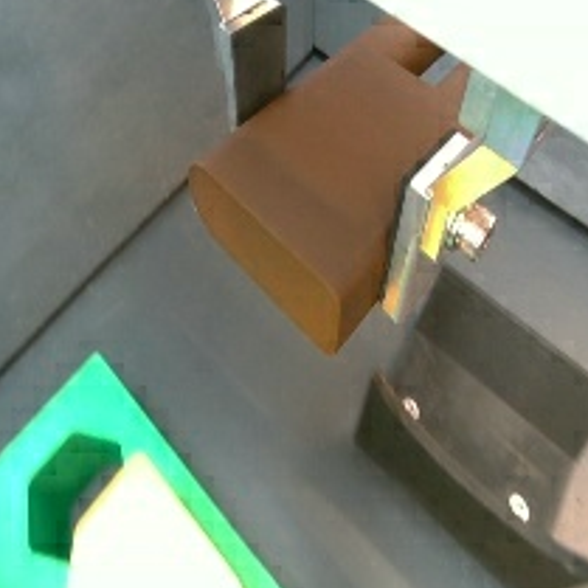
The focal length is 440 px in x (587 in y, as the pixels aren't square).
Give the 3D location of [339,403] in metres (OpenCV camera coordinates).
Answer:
(0.031, 0.056, 0.299)

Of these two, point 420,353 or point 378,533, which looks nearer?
point 378,533

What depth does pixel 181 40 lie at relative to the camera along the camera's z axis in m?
0.363

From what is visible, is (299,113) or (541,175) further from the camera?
(541,175)

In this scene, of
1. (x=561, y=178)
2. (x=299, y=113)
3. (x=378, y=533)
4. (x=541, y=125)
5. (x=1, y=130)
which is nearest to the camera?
(x=541, y=125)

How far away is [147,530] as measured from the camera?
6.69 inches

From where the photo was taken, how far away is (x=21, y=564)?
8.30 inches

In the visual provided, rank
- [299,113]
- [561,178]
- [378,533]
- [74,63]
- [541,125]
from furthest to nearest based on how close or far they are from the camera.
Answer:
[561,178]
[74,63]
[378,533]
[299,113]
[541,125]

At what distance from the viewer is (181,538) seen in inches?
6.66

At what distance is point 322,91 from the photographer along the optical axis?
0.159 meters

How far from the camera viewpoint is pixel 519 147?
0.326 feet

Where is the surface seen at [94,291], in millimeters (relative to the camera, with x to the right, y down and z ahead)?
(-152, -2, 334)

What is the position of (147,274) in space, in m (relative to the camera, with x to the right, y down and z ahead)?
(-0.113, -0.011, 0.340)

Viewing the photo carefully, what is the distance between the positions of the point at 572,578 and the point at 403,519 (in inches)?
3.64

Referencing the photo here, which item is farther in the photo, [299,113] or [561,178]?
[561,178]

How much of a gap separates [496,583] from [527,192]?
0.244 m

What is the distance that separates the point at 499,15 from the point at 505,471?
25.8cm

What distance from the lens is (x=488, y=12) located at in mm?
68

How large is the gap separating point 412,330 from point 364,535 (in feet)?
0.378

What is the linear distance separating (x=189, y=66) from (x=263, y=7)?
0.244 meters

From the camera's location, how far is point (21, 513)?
0.220m

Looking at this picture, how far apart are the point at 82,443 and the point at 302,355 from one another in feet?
0.475

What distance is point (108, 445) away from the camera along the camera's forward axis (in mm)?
256
